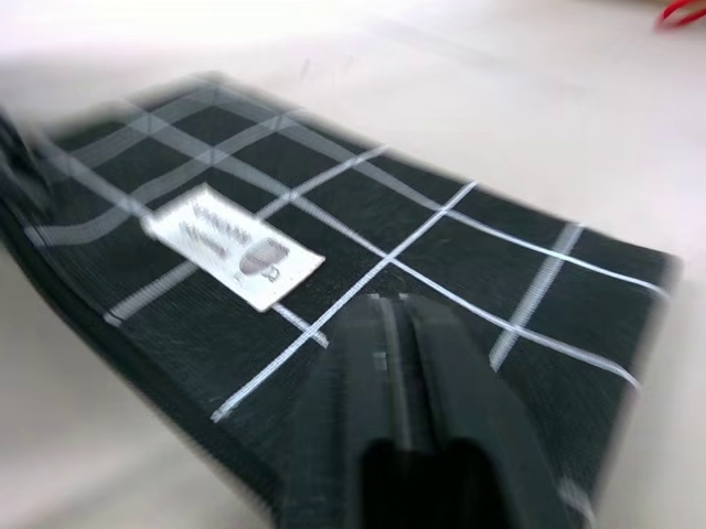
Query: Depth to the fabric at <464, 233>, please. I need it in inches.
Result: 6.0 in
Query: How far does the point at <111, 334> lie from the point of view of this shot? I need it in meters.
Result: 0.116 m
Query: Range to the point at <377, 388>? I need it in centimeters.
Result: 6.3 cm
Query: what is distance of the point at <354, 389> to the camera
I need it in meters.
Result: 0.063 m
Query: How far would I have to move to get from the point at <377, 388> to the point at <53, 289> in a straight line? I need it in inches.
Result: 4.5 in
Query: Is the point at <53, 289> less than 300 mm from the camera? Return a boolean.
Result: True
